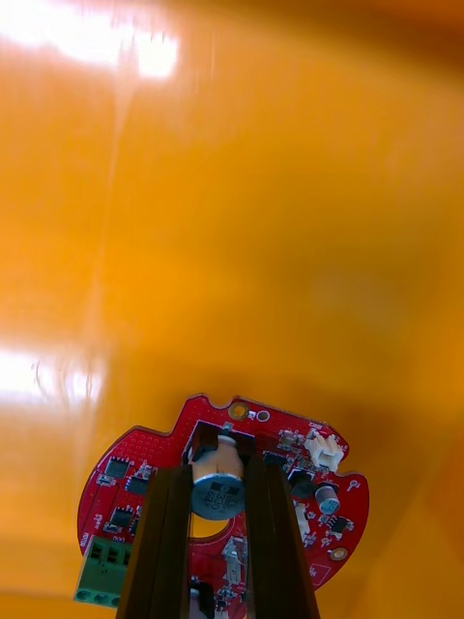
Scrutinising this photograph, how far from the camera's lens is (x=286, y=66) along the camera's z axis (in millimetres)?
104

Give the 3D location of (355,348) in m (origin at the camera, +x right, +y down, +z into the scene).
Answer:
(0.048, 0.018, 0.139)

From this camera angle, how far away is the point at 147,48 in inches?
3.99

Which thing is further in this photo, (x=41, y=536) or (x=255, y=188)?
(x=41, y=536)

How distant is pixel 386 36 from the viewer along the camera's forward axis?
0.101m

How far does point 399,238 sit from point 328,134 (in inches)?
1.61

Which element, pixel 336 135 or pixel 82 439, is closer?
pixel 336 135

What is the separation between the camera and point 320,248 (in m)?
0.124

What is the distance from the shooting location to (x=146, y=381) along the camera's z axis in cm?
14.2

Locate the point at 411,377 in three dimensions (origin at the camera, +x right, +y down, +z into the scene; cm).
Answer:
(7.2, 3.0, 14.4)

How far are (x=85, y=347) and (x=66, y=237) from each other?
0.131 feet

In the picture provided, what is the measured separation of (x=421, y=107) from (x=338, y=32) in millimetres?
32

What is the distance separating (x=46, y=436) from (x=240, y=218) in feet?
0.375

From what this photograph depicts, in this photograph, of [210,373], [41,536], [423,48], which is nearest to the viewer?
[423,48]

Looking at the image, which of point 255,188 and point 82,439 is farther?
point 82,439

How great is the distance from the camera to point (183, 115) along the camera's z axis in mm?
108

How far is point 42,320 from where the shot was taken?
0.429ft

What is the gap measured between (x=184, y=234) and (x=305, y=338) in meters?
0.057

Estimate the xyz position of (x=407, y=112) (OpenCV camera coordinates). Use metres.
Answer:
(0.054, -0.054, 0.109)

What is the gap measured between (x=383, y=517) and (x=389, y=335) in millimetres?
96

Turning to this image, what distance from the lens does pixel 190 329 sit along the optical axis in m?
0.134

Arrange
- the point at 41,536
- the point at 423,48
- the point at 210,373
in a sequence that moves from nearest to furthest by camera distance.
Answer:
the point at 423,48, the point at 210,373, the point at 41,536

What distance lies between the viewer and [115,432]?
0.150 metres
